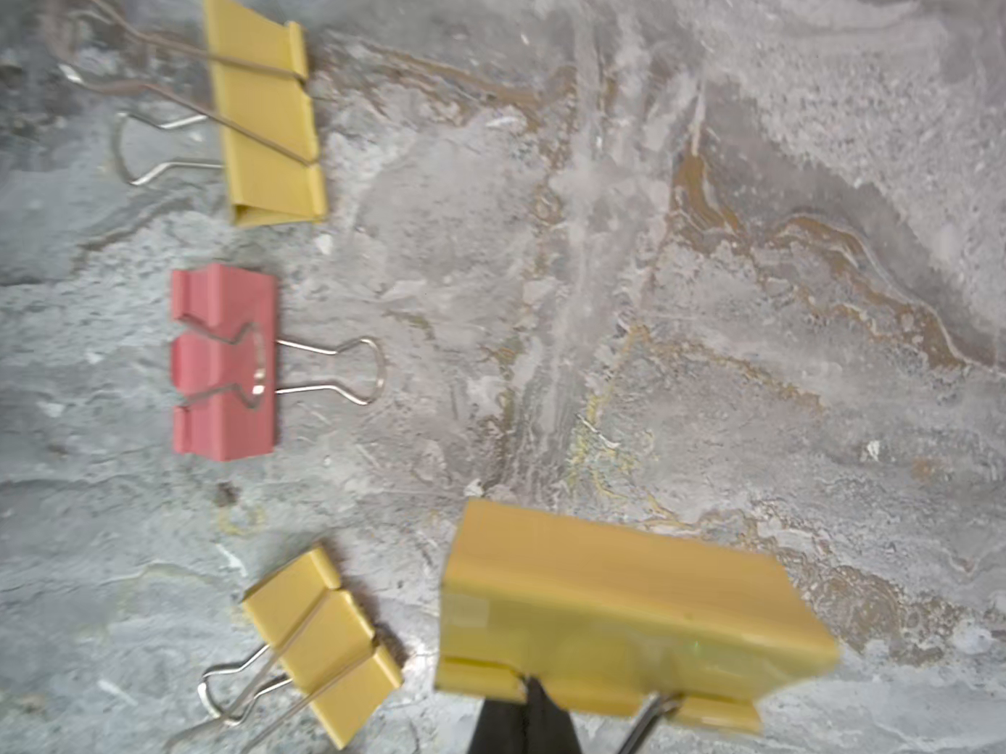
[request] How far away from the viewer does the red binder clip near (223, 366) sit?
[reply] 5.4 inches
